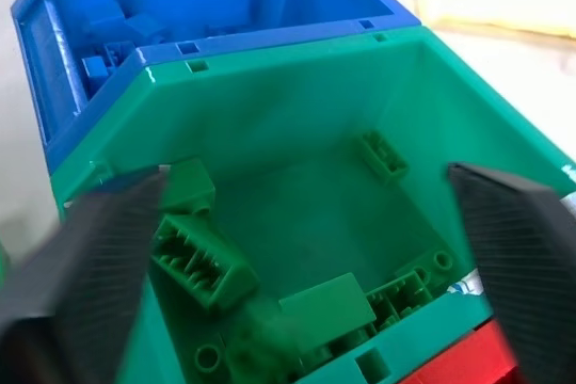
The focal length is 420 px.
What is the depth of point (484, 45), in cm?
36.8
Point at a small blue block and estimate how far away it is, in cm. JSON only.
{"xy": [146, 31], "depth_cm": 23.4}
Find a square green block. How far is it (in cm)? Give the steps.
Pixel: (333, 308)
Opposite edges: (297, 325), (365, 295)
Span in pixels = √((365 − 297)² + (325 − 295)²) = 74 px
Actual span ≈ 3.0 cm
Depth = focal length × actual span ÷ span in pixels = 420 × 3.0 ÷ 74 = 17.0 cm
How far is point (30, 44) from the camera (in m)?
0.21
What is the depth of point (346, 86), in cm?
19.8
